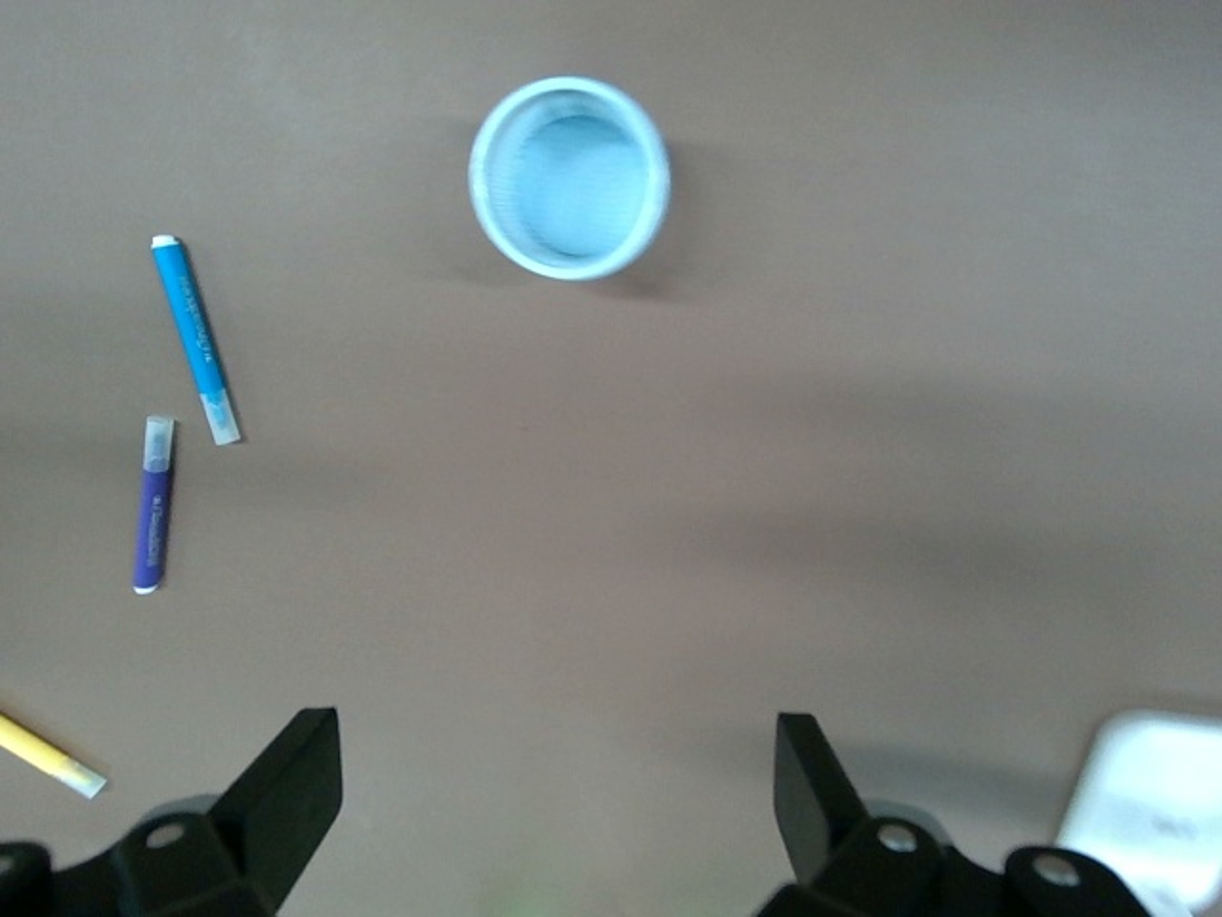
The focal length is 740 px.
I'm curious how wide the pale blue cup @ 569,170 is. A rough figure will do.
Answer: approximately 10 cm
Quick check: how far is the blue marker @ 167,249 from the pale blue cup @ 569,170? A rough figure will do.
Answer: approximately 25 cm
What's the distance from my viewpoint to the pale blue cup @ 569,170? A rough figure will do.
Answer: approximately 43 cm
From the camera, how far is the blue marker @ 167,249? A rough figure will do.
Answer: approximately 44 cm
